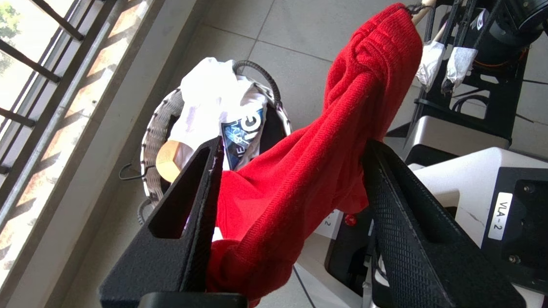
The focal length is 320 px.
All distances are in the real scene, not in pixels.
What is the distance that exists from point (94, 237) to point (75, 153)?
0.37 metres

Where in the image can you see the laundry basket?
[163, 118]

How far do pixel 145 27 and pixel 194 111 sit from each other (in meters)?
0.39

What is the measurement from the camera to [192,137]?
2.409 ft

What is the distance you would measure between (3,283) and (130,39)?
0.71 meters

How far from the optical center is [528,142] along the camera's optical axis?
103.5 centimetres

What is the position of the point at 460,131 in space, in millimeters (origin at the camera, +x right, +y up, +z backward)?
(305, 37, -522)

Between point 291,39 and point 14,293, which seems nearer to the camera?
point 14,293

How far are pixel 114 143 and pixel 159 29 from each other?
0.39 m

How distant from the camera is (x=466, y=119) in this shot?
530mm

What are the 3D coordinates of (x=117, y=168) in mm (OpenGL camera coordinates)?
(-529, -49, -1047)

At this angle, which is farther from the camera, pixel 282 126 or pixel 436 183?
pixel 282 126

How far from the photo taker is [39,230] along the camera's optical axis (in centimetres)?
79.7

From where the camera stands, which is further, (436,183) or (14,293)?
(14,293)

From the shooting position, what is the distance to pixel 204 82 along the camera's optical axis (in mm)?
736

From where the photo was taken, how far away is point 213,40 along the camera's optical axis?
119.7 centimetres

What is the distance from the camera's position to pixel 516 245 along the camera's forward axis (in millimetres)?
255

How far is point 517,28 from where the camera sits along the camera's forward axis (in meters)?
0.46
